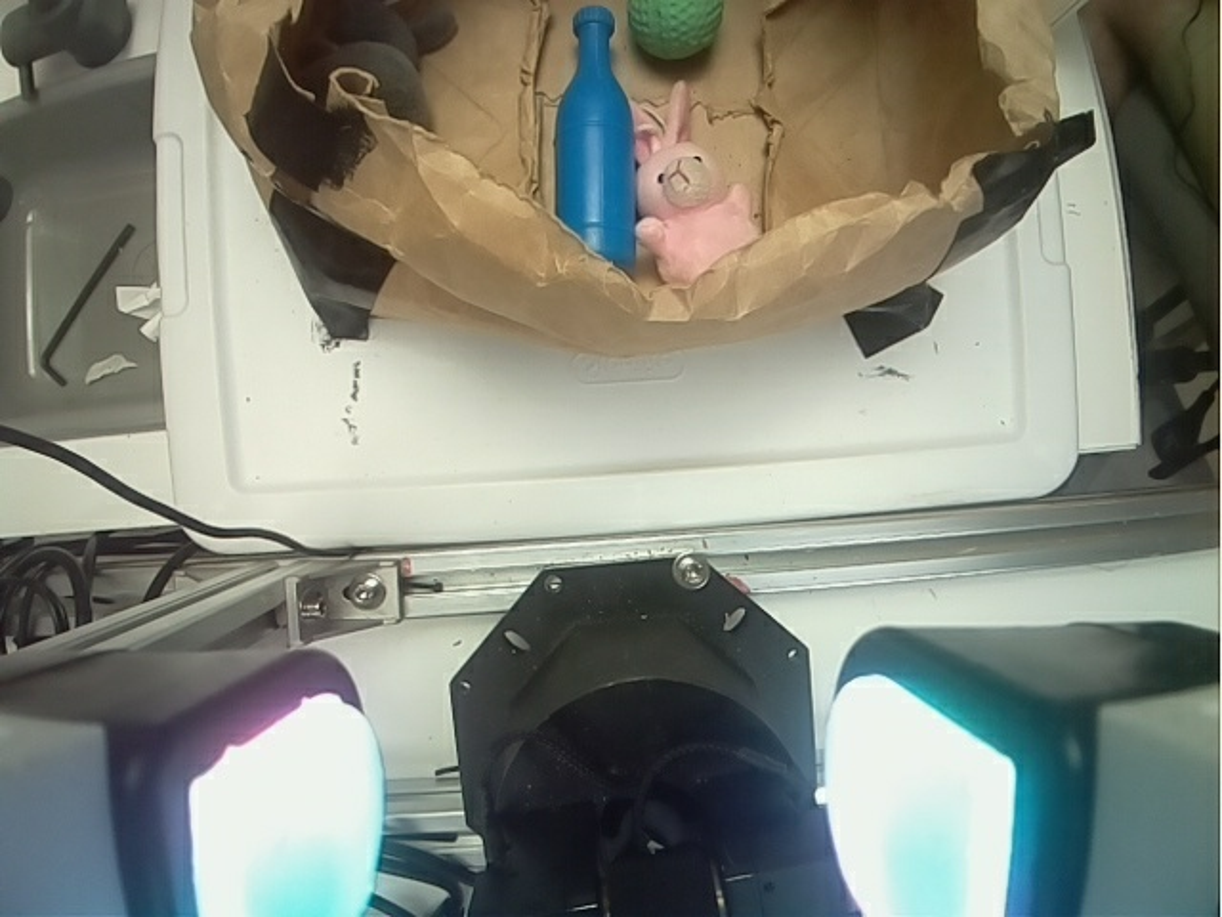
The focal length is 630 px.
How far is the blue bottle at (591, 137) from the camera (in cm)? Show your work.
Real size: about 3.2 cm
Edges: (556, 137), (632, 137)
Apparent size = 632 - 556 = 76 px
Distance from the camera = focal length * real size / apparent size = 630 * 3.2 / 76 = 26.5 cm
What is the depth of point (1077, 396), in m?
0.291
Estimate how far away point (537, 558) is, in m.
0.293
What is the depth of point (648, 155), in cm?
27.7
